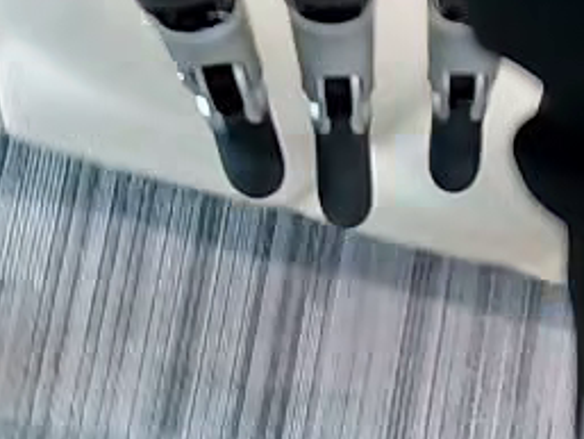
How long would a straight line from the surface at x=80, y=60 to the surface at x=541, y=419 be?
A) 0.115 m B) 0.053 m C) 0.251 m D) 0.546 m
D)
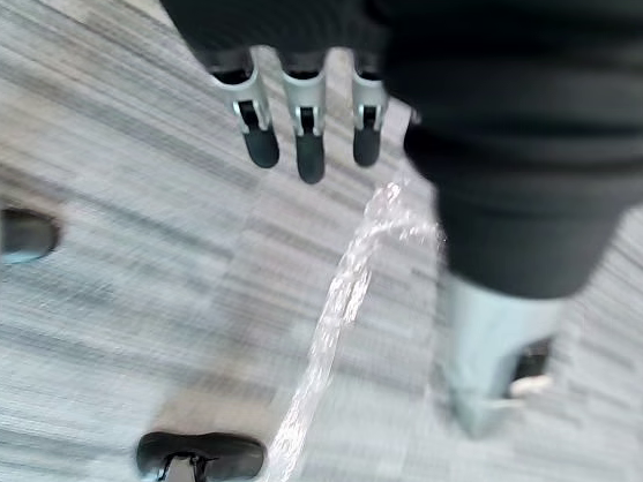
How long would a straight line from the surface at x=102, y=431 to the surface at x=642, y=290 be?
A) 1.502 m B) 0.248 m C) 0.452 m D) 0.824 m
A)
